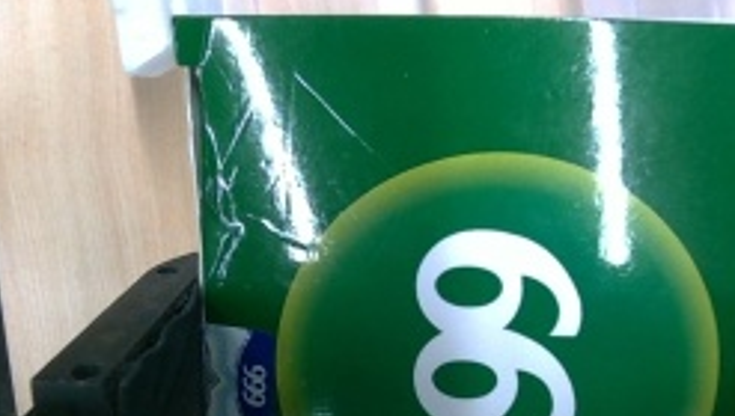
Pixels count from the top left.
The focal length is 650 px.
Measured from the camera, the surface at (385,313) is 3.1 inches away.
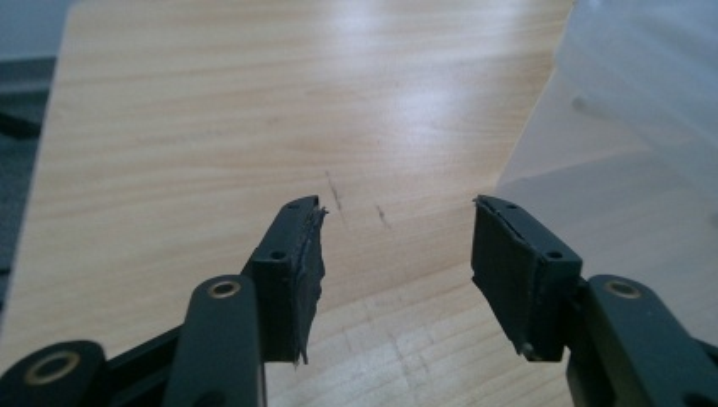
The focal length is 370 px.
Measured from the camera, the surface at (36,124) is 39.4 inches away.
